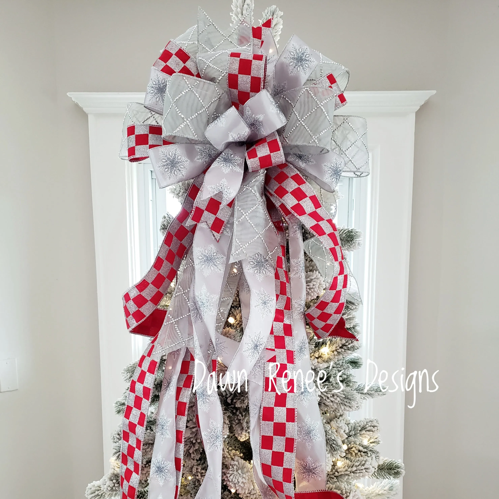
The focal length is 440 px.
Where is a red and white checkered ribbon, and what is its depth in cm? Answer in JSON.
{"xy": [327, 233], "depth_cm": 63.9}
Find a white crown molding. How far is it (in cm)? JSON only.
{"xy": [352, 98], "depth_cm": 119.3}
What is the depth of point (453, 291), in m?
1.267
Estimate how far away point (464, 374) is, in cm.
125.1
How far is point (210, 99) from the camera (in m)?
0.624
